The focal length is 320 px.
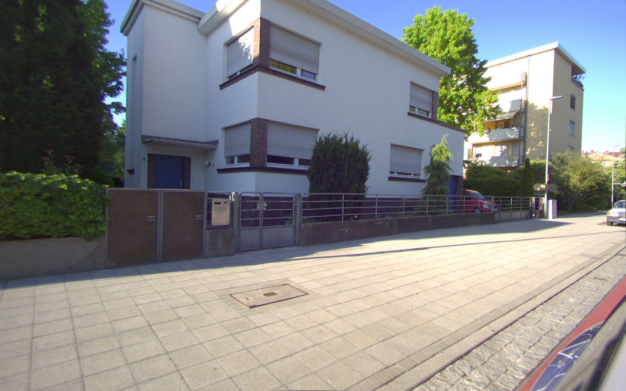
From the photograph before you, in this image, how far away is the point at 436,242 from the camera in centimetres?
859

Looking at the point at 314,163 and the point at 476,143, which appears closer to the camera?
the point at 314,163

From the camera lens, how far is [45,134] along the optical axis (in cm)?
759

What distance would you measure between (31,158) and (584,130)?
4925cm

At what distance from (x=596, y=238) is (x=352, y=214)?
9.08 m

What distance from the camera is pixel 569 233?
12.2 meters

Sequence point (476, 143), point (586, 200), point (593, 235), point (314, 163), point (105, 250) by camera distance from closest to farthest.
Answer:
point (105, 250) → point (314, 163) → point (593, 235) → point (586, 200) → point (476, 143)

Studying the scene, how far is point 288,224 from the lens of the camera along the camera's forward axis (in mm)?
7484

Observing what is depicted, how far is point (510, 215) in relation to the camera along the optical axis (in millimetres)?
16779

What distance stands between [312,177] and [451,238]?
4.37 metres

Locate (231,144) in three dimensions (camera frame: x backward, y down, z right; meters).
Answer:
(-11.94, -1.67, -2.86)

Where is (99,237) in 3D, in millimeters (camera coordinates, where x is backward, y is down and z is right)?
(-5013, 680, -3236)

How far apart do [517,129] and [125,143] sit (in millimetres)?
34928

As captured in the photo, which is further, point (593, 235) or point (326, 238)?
point (593, 235)

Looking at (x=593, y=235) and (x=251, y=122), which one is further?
(x=593, y=235)

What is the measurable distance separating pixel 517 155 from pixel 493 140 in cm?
363

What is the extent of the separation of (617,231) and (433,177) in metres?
7.71

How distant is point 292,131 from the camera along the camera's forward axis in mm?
11280

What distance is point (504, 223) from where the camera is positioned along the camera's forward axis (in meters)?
14.2

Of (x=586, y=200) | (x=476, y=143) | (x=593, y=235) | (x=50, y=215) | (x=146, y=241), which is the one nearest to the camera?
(x=50, y=215)

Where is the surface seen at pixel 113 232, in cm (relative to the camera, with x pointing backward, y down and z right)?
(-513, 63, -309)

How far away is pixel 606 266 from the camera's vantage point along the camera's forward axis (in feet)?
23.9

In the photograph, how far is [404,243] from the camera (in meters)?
8.20
